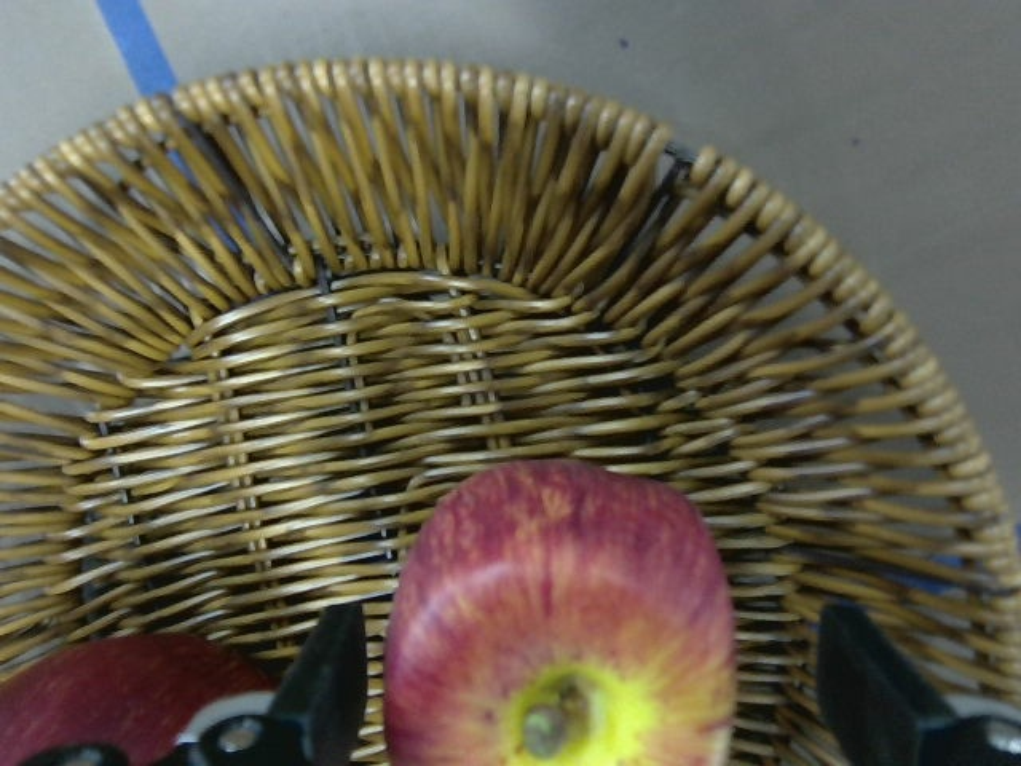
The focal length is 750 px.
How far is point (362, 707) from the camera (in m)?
0.137
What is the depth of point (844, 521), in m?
0.167
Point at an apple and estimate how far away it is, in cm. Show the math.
Location: (562, 629)
Opposite edges: (393, 612), (733, 612)
Apparent size = 733 - 393 = 340 px
Physical size ~ 5.9 cm
Depth = focal length * physical size / apparent size = 750 * 5.9 / 340 = 13.0 cm
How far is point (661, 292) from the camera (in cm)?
16.1
